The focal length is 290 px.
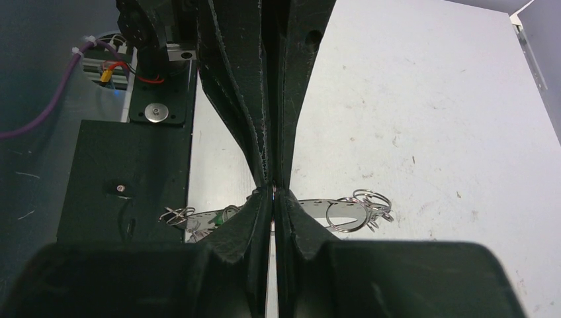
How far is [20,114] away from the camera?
34.3cm

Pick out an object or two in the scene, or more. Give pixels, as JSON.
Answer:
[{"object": "green tag", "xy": [219, 218]}, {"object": "keyring", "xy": [347, 214]}]

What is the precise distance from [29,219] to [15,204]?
2.3cm

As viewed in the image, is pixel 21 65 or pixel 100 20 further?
pixel 100 20

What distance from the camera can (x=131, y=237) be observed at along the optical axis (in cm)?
32.4

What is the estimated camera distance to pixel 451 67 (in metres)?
0.567

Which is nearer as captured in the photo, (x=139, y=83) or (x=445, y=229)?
(x=139, y=83)

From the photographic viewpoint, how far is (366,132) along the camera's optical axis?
0.460m

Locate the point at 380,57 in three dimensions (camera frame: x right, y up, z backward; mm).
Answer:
(189, 186, -528)

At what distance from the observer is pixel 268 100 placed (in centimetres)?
13.4

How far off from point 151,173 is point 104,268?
349 millimetres

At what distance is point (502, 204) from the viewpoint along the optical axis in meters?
0.479

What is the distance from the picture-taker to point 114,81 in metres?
0.380

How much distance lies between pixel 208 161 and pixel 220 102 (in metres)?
0.231

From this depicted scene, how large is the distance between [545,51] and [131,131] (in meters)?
0.868

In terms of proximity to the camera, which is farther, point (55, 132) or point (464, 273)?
point (55, 132)

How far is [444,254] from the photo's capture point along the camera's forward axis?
0.033m

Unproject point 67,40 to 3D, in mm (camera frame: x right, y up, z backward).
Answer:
(-290, 162, -390)
